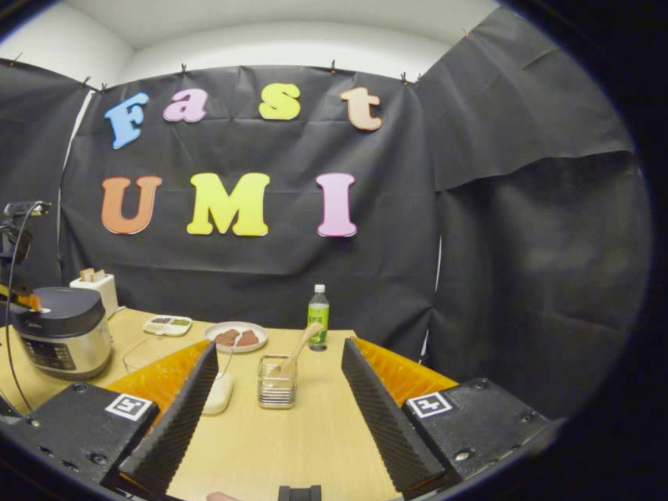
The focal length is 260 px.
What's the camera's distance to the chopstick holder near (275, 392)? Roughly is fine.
approximately 16 in
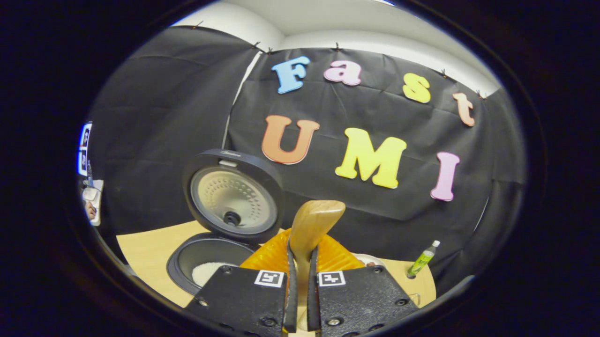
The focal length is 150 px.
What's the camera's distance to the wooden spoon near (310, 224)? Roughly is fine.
approximately 4 in
